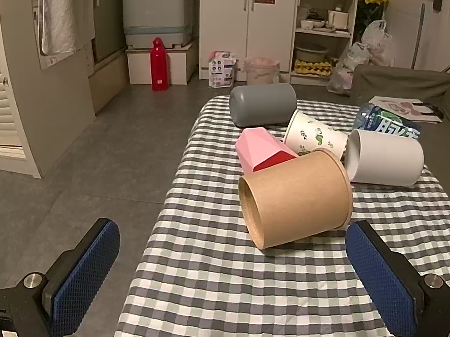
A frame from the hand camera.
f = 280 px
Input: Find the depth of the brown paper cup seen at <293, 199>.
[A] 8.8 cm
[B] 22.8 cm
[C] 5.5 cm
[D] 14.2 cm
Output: [B] 22.8 cm
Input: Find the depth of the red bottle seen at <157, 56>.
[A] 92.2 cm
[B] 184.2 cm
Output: [B] 184.2 cm
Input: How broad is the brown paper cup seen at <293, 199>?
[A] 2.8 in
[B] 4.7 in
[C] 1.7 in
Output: [A] 2.8 in
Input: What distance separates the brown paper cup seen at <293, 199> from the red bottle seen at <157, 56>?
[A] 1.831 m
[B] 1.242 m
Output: [A] 1.831 m
